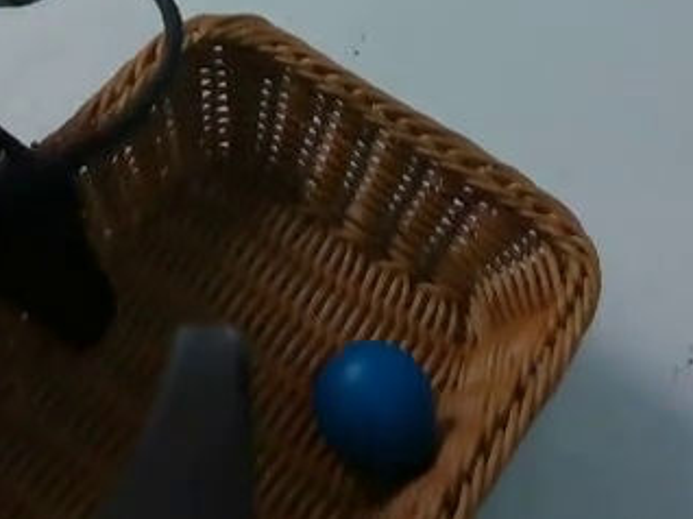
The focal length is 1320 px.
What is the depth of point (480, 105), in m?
0.621
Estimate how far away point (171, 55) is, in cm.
53.9
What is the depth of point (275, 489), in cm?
49.2
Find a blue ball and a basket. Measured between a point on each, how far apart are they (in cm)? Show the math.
Blue ball: at (375, 406), depth ~ 47.4 cm
Basket: at (288, 206), depth ~ 57.0 cm
Offset in the image plane ~ 6.5 cm
Depth offset = 57.0 - 47.4 = 9.6 cm
Distance = sqrt(offset in the image plane**2 + depth offset**2) = sqrt(6.5**2 + 9.6**2) = 11.6 cm
